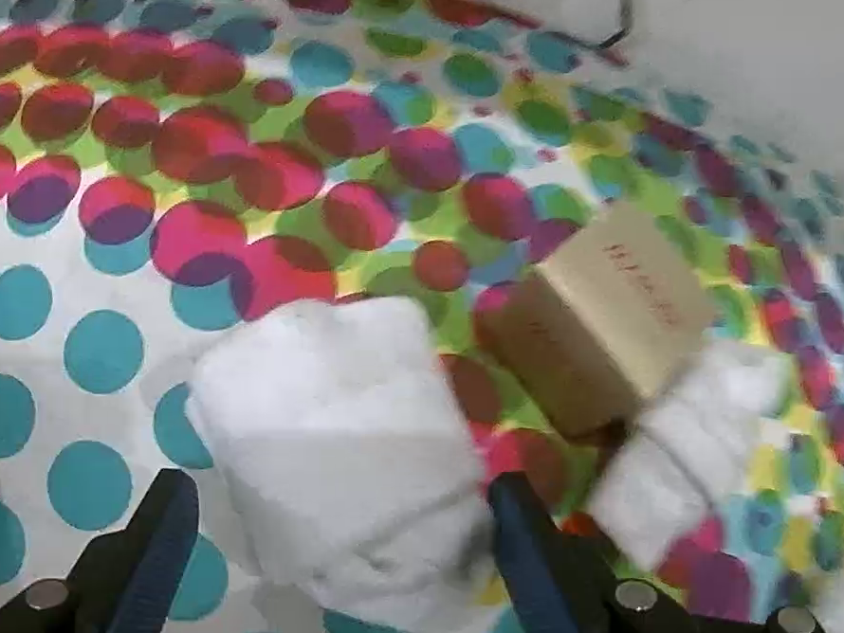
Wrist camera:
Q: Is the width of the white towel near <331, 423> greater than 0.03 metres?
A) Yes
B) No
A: A
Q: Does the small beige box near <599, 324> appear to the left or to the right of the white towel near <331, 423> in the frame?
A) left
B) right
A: B
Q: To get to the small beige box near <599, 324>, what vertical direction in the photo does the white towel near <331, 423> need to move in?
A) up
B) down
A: A
